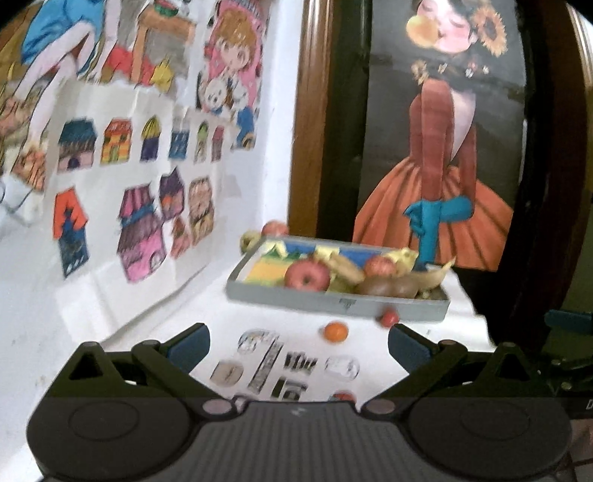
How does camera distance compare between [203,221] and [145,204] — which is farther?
[203,221]

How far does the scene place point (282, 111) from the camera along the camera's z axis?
2.186 ft

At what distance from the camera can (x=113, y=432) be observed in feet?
0.13

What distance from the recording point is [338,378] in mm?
282

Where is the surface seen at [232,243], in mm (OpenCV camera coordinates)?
(-136, 5, 580)

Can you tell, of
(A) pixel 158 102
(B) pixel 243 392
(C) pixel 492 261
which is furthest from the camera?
(C) pixel 492 261

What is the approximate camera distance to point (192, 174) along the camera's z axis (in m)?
0.39

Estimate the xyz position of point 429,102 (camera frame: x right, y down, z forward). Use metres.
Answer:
(0.433, -0.462, 0.760)

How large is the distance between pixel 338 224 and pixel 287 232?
31.2cm

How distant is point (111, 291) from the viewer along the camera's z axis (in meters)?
0.25

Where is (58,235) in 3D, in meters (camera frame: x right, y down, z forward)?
(-0.216, -0.010, 0.185)

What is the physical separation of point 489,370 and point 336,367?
0.26 m

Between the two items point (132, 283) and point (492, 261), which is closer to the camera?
point (132, 283)

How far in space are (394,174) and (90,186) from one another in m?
0.84

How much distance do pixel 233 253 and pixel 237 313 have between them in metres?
0.21

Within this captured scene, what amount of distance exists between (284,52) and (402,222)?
64.9cm

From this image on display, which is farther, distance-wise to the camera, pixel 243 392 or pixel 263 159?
pixel 263 159

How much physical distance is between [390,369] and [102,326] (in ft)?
1.09

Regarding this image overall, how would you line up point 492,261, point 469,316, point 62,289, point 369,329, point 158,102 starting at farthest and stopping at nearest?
1. point 492,261
2. point 469,316
3. point 369,329
4. point 158,102
5. point 62,289

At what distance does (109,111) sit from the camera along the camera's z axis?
0.21 metres

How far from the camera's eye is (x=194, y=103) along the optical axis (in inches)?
14.17

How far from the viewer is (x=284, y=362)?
0.995ft

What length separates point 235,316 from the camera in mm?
388
